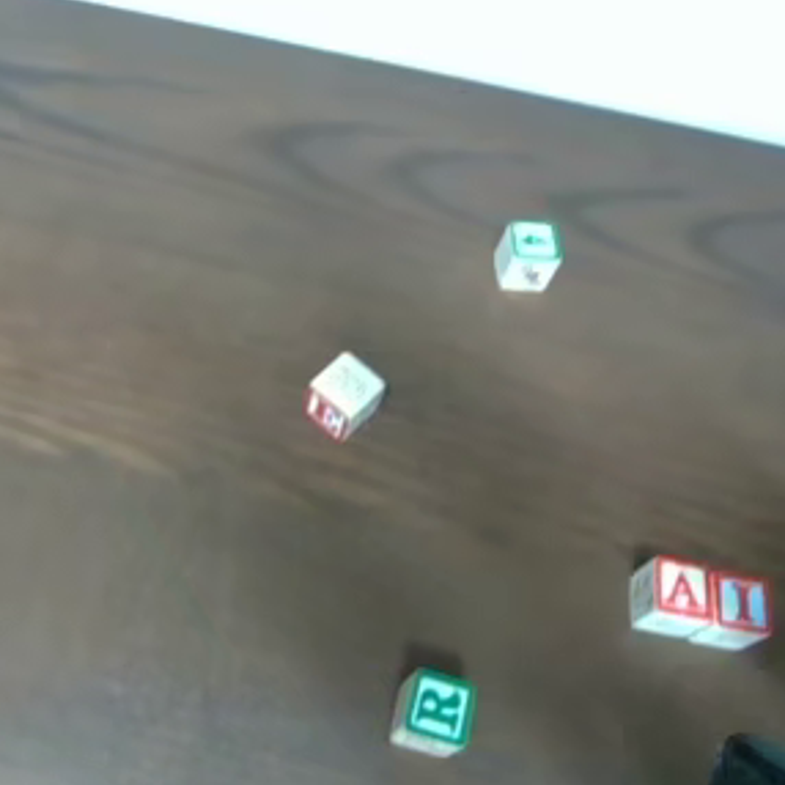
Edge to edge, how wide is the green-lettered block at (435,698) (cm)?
approx. 4 centimetres
